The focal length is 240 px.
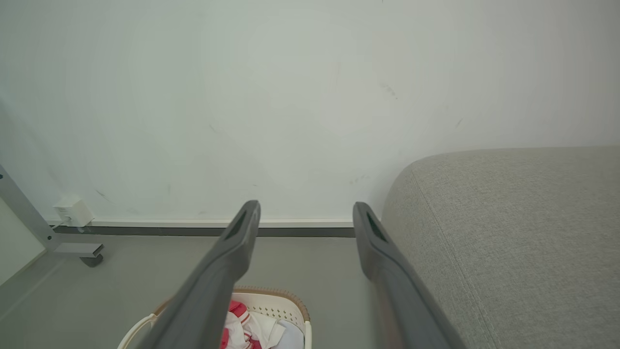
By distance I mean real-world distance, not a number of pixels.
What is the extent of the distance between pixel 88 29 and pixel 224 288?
744mm

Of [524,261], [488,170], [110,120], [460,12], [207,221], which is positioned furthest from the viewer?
[207,221]

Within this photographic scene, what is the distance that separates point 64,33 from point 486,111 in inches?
38.28

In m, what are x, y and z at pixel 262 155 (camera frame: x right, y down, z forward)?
(-0.120, -0.099, 0.624)

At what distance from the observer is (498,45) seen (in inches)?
16.97

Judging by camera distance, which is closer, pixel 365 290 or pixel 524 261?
pixel 524 261

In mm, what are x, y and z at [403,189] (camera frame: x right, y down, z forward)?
(167, -5, 410)

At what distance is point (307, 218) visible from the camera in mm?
727

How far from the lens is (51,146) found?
0.688 metres

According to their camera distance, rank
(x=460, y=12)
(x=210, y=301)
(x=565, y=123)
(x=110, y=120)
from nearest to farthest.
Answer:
(x=210, y=301) → (x=460, y=12) → (x=565, y=123) → (x=110, y=120)

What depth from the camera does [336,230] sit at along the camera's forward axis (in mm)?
733

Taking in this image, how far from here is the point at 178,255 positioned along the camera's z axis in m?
0.754

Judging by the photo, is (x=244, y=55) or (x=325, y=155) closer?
(x=244, y=55)

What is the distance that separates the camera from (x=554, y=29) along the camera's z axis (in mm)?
401

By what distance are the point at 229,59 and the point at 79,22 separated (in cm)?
35.5

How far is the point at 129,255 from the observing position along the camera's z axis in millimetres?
774

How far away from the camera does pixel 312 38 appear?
46.6cm

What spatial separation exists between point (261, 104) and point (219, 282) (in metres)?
0.542

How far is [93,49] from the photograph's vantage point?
52.0cm

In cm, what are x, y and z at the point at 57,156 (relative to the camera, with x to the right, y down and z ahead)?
(-79.0, -11.2, 70.7)

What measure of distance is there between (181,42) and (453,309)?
2.168ft

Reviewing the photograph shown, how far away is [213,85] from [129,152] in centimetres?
35.0

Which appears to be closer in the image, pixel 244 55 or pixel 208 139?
pixel 244 55
